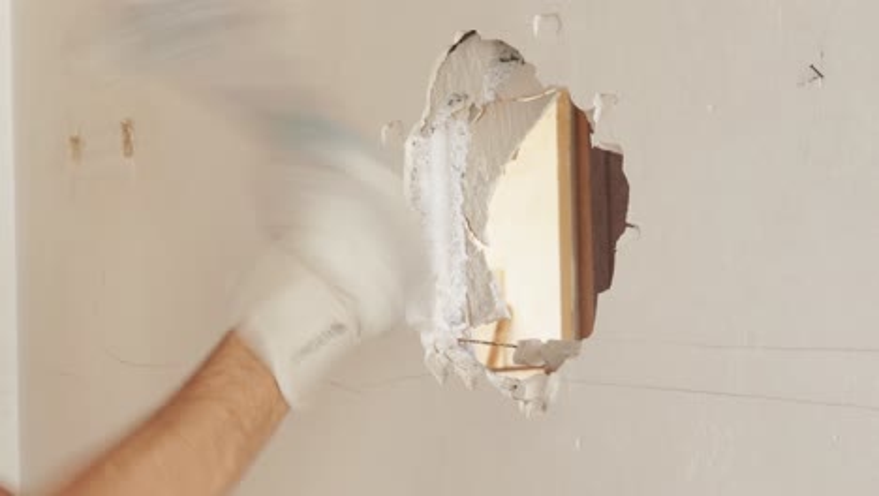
[request] Tell me how far it is between the white work glove at (331, 269) and the hole in wall at (511, 220).
[reply] 0.139 m
[request] What distance separates the hole in wall at (511, 220) from the camera?
[reply] 0.972 m
[request] In this image, is pixel (346, 419) over 0.4 m away from the camera? True or false?
[reply] true
[request] So how far away from us is the white work glove at (331, 269) in this picture?
[reply] 1.037 m
[request] Please report the distance between the lens and pixel (538, 380).
[reply] 0.933 m
[request] How far does pixel (506, 87) lie from the point of view of this shot?
[reply] 0.969 m
